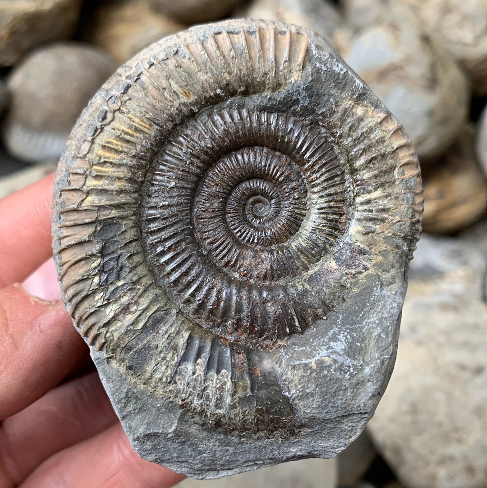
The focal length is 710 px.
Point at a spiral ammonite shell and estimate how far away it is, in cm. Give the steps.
Position in the image: (237, 246)
Edges: (234, 20), (244, 468)
Size in the image = sqrt((244 - 234)**2 + (468 - 20)**2) = 448 px
Physical size ~ 8.5 cm
Depth = focal length * physical size / size in the image = 710 * 8.5 / 448 = 13.5 cm
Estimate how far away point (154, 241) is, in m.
0.13
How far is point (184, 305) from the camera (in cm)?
13.5
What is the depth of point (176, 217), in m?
0.13
